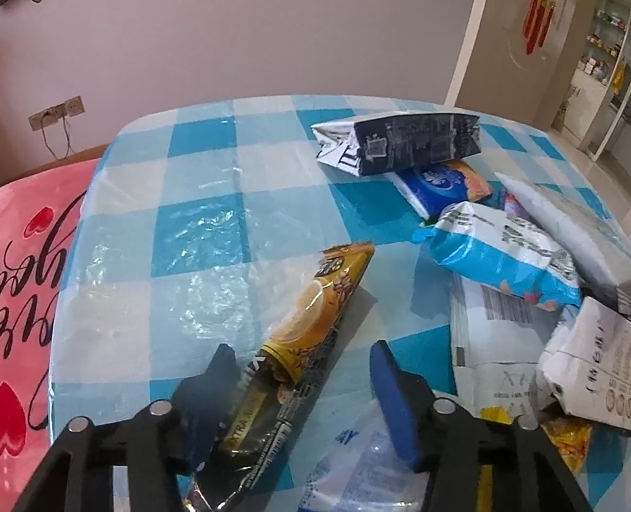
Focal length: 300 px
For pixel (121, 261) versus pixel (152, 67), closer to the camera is pixel (121, 261).
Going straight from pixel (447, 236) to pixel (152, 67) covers 131.3 centimeters.
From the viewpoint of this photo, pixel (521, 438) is 5.4 centimeters away.
